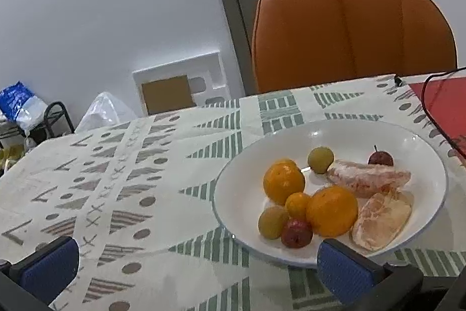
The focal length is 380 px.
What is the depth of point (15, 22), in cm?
182.1
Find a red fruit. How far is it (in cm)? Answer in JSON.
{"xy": [298, 234], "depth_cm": 27.9}
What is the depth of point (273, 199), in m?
0.33
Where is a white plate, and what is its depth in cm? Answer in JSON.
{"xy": [239, 198], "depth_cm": 34.0}
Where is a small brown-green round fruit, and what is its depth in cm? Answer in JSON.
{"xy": [273, 221], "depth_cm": 29.6}
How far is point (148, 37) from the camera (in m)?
1.79
